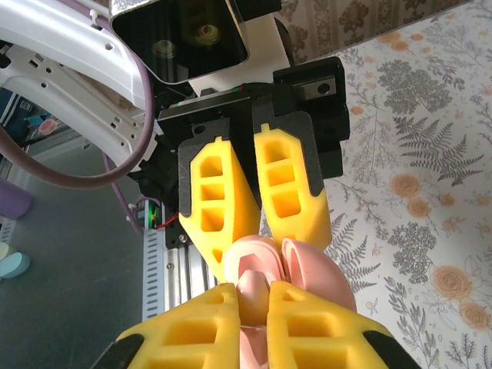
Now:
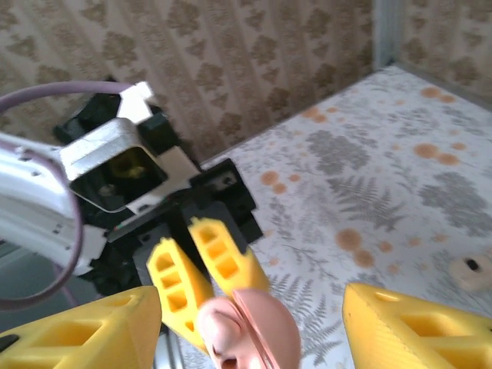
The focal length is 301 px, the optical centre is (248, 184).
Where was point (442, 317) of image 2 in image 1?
on the gripper
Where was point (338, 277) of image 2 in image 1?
[386, 222]
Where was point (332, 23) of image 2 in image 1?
out of view
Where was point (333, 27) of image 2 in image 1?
out of view
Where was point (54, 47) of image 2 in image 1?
out of view
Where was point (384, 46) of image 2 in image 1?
out of view
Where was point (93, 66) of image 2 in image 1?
out of view
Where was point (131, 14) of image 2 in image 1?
out of view
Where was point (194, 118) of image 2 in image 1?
hidden
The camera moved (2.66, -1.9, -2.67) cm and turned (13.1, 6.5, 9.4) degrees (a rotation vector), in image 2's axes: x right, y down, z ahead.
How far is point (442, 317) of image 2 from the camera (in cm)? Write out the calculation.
Same point in image 1: it moves with the camera, so can't triangulate
Estimated depth ≈ 6.9 cm
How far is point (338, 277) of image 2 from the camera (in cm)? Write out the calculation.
Same point in image 1: (386, 222)
Lens distortion: small
Corrected for the turn = (386, 222) rotated by (-13.1, -6.5, -9.4) degrees = (362, 271)
Disparity in x = 362 - 338 = 24 px
Pixels from centre = 362 - 248 = 114 px
Depth = (focal length × move right - pixels from centre × move ahead) / disparity = (301 × 2.66 - 114 × (-2.67)) / 24 = (800.66 - (-304.38)) / 24 = 1105.04 / 24 = 46.0 cm
